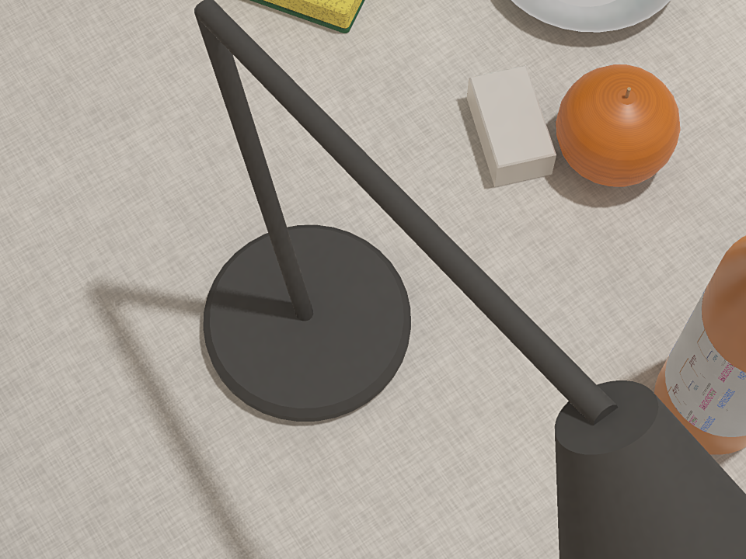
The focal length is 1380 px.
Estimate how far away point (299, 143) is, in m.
0.992
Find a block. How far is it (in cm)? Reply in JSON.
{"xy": [510, 126], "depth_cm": 96.1}
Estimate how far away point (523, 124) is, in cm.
96.2
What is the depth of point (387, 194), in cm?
58.4
